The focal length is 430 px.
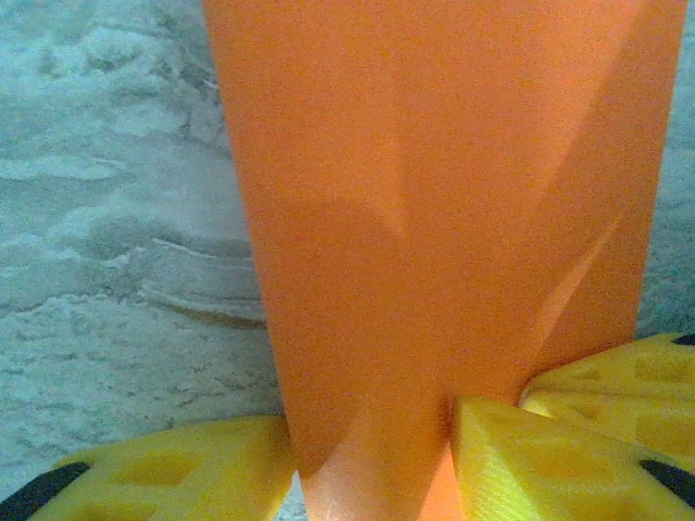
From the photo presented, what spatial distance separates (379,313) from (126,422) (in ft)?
0.168

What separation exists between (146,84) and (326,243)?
35mm

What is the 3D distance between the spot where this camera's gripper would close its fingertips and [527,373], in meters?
0.040

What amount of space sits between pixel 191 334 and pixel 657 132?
0.329 ft

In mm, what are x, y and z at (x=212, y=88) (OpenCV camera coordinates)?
(-21, -26, 63)

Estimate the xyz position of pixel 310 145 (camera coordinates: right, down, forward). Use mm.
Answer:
(-7, -18, 65)

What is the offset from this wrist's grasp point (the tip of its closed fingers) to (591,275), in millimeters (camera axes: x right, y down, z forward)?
(51, -32, 1)

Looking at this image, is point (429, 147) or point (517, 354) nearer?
point (429, 147)

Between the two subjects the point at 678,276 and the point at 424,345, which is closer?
the point at 424,345

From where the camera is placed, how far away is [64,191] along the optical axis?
6.3 centimetres

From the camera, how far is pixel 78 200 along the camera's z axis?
0.209 ft

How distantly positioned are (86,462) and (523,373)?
86 millimetres

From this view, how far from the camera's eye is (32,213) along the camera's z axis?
6.3cm

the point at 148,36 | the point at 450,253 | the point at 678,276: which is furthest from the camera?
the point at 678,276

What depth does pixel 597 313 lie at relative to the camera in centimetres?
9.8

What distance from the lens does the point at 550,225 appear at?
0.281 feet

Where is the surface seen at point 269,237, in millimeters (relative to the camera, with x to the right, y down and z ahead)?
(-13, -4, 68)

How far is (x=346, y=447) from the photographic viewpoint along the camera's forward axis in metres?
0.083

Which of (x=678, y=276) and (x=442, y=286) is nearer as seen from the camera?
(x=442, y=286)

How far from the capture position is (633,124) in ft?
0.276

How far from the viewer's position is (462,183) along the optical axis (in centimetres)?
7.6

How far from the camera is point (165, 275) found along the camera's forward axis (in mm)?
71

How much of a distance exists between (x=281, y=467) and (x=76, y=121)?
70mm

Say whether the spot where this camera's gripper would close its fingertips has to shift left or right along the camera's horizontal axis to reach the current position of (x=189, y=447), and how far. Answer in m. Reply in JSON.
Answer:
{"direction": "left", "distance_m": 0.029}

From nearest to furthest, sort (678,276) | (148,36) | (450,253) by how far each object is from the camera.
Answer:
(148,36), (450,253), (678,276)
